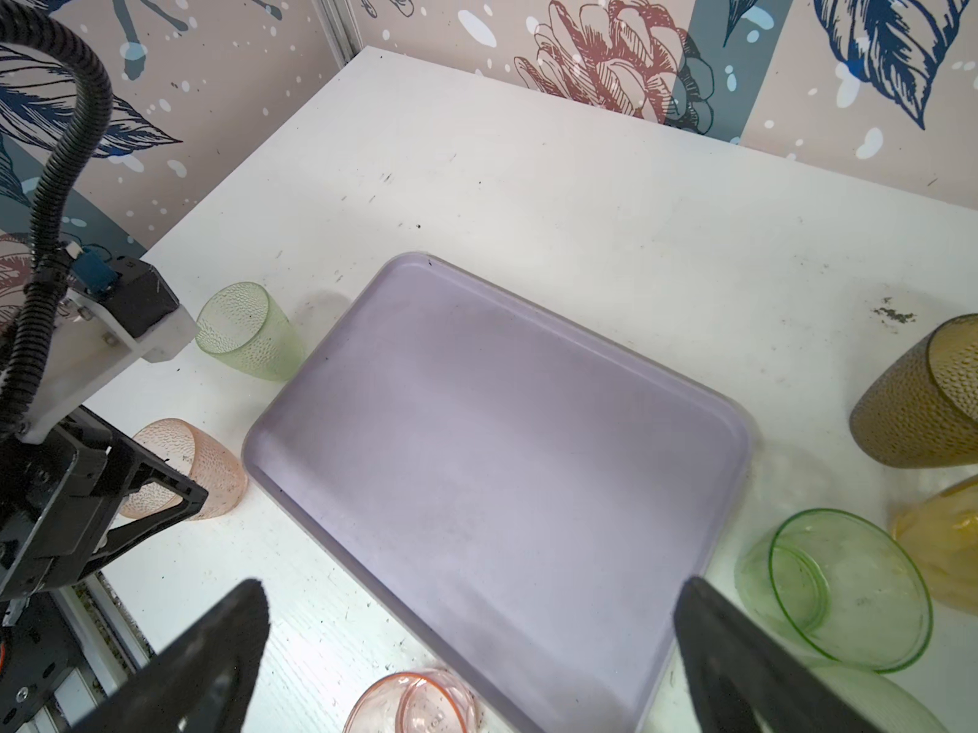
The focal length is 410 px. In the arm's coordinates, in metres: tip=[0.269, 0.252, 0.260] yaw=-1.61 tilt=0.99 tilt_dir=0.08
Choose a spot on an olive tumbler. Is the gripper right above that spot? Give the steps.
Olive tumbler: at (955, 420)
Where the gripper would land: (531, 604)
Offset right in the image ≈ 0.249 m
Offset up in the image ≈ 0.082 m
Image right, in the arm's axes = (cos(yaw), sin(yaw)) = (cos(-1.61), sin(-1.61)) = (-0.039, -0.999)
Image up, in the arm's axes = (-sin(yaw), cos(yaw)) = (0.999, -0.039)
Move = offset right × image right + offset up × image up = 0.249 × (-0.039, -0.999) + 0.082 × (0.999, -0.039) = (0.072, -0.252) m
Goal = tip + move = (0.269, 0.252) + (0.072, -0.252) = (0.341, 0.000) m
Length of the move = √(0.072² + (-0.252)²) = 0.262 m
Lined up (within 0.02 m)? 0.262 ≥ 0.02, so no
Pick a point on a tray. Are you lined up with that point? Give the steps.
Tray: at (513, 473)
Where the gripper would land: (531, 604)
Offset right in the image ≈ -0.008 m
Offset up in the image ≈ 0.090 m
Image right, in the arm's axes = (cos(yaw), sin(yaw)) = (cos(-1.61), sin(-1.61)) = (-0.039, -0.999)
Image up, in the arm's axes = (-sin(yaw), cos(yaw)) = (0.999, -0.039)
Move = offset right × image right + offset up × image up = -0.008 × (-0.039, -0.999) + 0.090 × (0.999, -0.039) = (0.090, 0.004) m
Goal = tip + move = (0.269, 0.252) + (0.090, 0.004) = (0.359, 0.256) m
Length of the move = √(0.090² + 0.004²) = 0.090 m
Lined up (within 0.02 m)? 0.090 ≥ 0.02, so no
